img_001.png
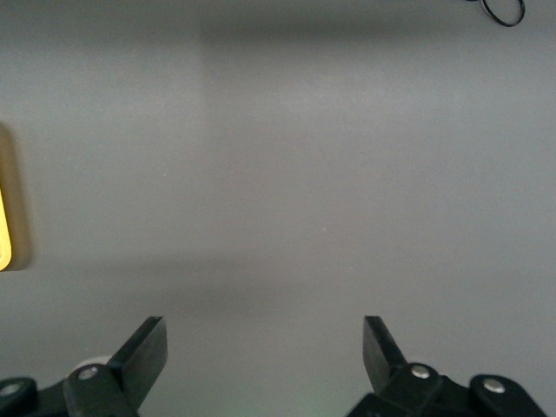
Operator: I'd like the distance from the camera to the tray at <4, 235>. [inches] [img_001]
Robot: It's about 22.5 inches away.
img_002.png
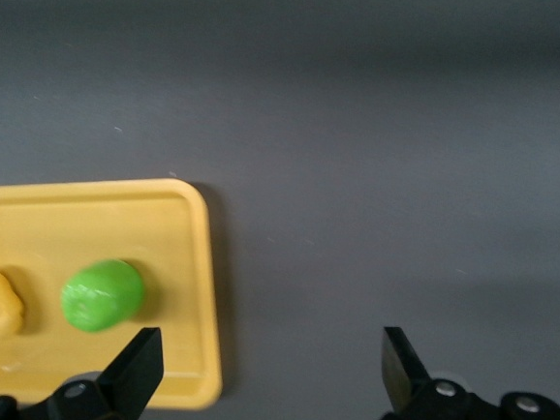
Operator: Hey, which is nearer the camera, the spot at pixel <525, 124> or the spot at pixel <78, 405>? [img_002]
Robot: The spot at pixel <78, 405>, I think.
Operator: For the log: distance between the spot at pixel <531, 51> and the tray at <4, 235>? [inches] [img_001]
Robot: Roughly 36.8 inches in a straight line.
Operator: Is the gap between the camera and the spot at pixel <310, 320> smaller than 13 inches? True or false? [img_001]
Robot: False
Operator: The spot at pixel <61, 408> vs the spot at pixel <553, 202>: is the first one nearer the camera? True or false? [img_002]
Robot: True
